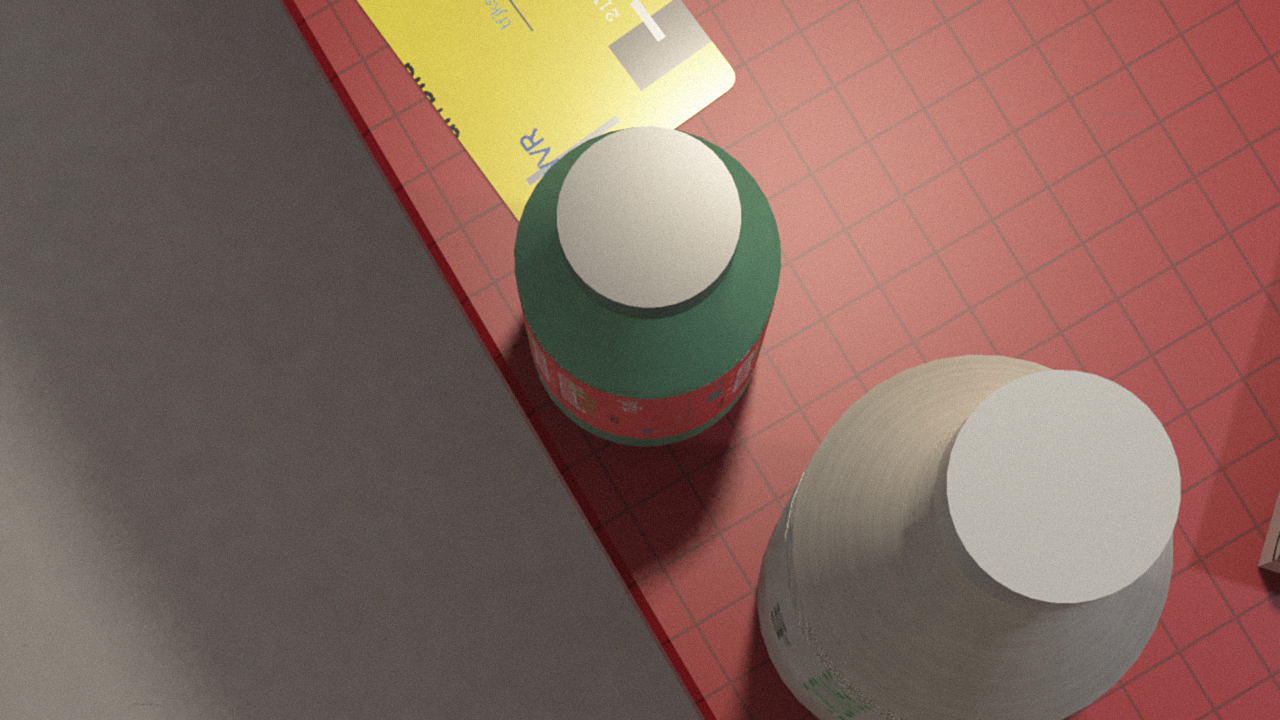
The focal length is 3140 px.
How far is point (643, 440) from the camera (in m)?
0.62
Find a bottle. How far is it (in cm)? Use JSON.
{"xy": [646, 283], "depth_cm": 50.8}
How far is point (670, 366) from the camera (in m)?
0.54
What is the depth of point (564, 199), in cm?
51.0
